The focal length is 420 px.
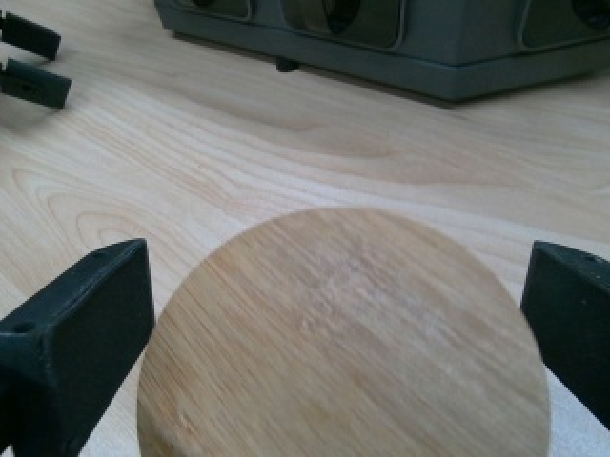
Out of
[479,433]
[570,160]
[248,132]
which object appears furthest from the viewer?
[248,132]

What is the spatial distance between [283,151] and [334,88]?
0.07m

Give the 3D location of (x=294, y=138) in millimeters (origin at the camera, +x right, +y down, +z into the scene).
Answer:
(-6, -54, 248)

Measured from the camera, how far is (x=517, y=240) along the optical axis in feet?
0.60

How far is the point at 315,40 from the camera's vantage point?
0.26 m

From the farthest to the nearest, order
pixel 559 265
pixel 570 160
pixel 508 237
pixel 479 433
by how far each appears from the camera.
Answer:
pixel 570 160 > pixel 508 237 > pixel 559 265 > pixel 479 433

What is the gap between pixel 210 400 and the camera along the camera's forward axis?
2.69 inches

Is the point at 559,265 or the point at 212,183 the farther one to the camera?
the point at 212,183

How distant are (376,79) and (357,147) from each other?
0.176 feet

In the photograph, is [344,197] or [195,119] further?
[195,119]

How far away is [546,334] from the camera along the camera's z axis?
8.7 centimetres

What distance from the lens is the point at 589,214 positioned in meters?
0.19

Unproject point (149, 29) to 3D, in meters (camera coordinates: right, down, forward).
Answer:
(-0.141, -0.181, 0.372)

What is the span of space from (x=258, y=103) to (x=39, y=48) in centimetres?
21.8

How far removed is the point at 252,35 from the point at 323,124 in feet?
0.31

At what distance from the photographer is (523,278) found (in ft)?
0.56

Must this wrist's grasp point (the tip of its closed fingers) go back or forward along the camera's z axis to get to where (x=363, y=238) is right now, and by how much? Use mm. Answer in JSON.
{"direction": "back", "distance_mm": 28}

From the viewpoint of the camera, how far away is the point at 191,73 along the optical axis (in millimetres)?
313

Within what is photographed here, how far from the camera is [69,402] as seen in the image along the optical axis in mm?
63

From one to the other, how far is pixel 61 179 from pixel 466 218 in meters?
0.23

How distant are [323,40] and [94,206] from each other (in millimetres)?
170

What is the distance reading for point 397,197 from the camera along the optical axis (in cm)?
20.9

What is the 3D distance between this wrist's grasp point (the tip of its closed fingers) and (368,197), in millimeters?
104

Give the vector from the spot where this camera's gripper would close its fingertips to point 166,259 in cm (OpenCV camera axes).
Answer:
(-7.4, 0.9, 8.8)

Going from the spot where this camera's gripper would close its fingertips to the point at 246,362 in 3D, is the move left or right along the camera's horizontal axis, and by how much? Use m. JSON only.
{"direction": "left", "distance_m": 0.017}

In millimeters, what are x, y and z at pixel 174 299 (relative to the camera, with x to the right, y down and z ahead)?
(-26, 14, 81)

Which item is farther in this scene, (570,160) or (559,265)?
(570,160)
